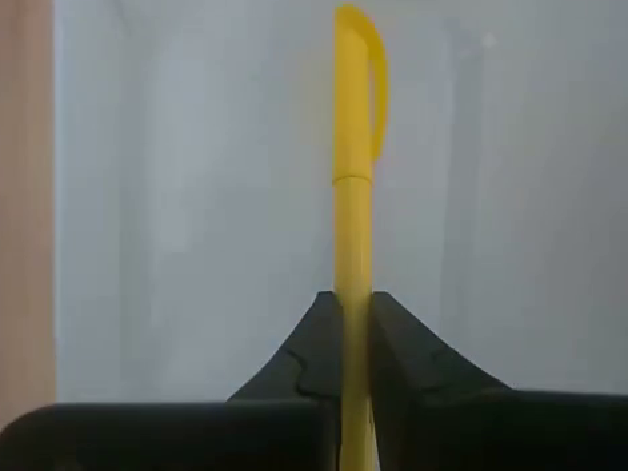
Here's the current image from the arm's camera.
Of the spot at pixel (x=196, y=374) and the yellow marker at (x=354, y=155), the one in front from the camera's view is the yellow marker at (x=354, y=155).
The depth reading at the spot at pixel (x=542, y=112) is 18.4 cm.
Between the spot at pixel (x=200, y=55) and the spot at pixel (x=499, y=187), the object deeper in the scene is the spot at pixel (x=499, y=187).
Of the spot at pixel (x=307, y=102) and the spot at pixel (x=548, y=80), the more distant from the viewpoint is the spot at pixel (x=548, y=80).
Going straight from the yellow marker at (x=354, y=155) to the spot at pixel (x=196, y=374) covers 9.6 cm.
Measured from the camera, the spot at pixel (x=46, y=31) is 13.5 cm away.
